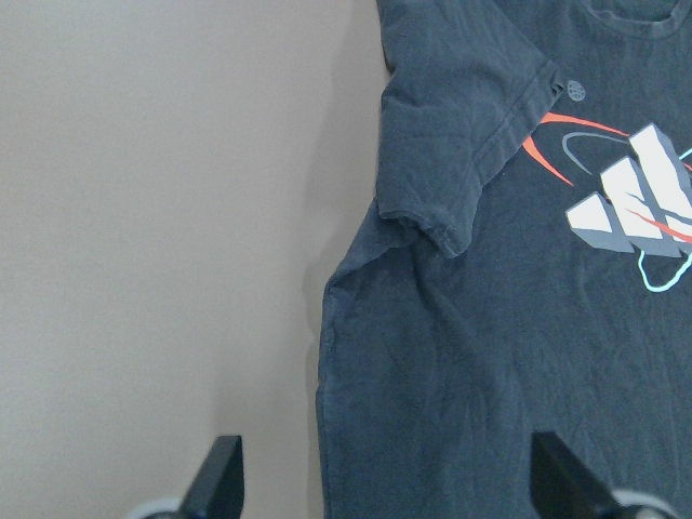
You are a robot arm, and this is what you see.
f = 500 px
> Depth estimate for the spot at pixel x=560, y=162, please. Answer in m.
0.350
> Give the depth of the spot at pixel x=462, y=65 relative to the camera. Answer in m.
0.315
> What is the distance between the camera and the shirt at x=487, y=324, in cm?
30.0
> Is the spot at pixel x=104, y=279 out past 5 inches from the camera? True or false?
true
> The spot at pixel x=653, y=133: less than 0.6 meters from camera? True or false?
true
